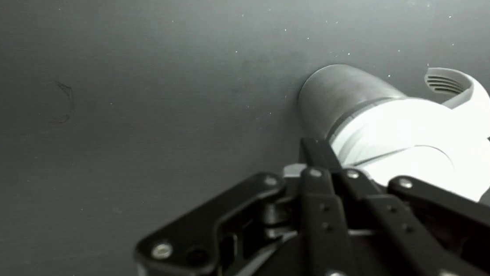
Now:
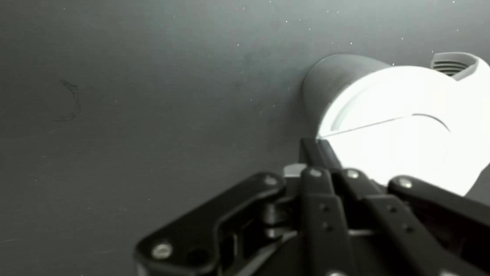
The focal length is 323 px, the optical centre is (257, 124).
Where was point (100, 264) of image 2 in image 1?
[92, 264]
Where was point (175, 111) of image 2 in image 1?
[171, 115]
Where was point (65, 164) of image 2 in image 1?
[59, 164]
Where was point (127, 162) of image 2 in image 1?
[122, 164]
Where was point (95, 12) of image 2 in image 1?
[92, 13]
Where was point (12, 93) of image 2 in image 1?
[4, 92]
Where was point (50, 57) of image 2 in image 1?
[44, 57]
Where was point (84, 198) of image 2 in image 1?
[77, 199]
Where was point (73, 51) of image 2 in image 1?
[68, 52]
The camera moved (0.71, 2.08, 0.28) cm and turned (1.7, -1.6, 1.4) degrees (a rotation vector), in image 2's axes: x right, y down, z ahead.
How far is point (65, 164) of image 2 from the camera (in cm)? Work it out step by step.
Same point in image 1: (59, 164)
Lens distortion: small
Without the rotation = (59, 164) rotated by (-1.7, 1.6, -1.4) degrees = (72, 178)
Disparity in y = 178 - 164 = 14 px
Pixels from centre = 178 - 124 = 54 px
Depth = (focal length * move down - pixels from centre * move ahead) / disparity = (323 * 2.08 - 54 * 0.28) / 14 = (671.84 - 15.12) / 14 = 656.72 / 14 = 46.9 cm
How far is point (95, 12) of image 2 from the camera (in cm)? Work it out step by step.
Same point in image 1: (92, 13)
Lens distortion: small
Without the rotation = (92, 13) rotated by (-1.7, 1.6, -1.4) degrees = (102, 29)
Disparity in y = 29 - 12 = 17 px
Pixels from centre = 29 - 124 = -95 px
Depth = (focal length * move down - pixels from centre * move ahead) / disparity = (323 * 2.08 - (-95) * 0.28) / 17 = (671.84 - (-26.6)) / 17 = 698.44 / 17 = 41.1 cm
